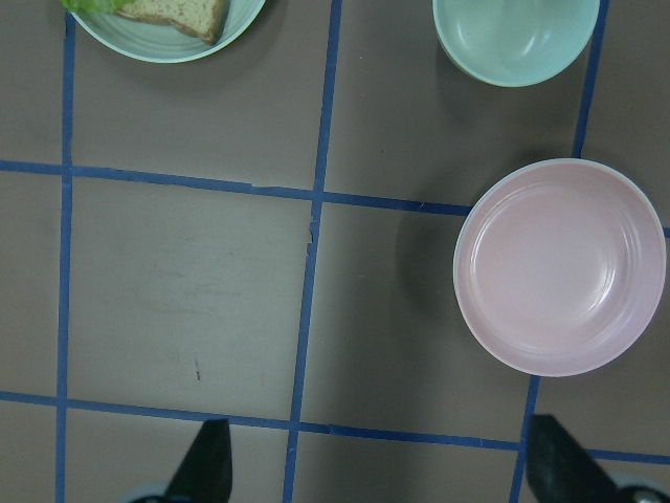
To be aimed dead at the pink plate at <559, 259>, I should move in my camera view up.
The along-axis distance from the fingertips to the pink plate at <559, 259> works out to 0.323 metres.
Relative to the gripper, the pink plate at <559, 259> is on the right.
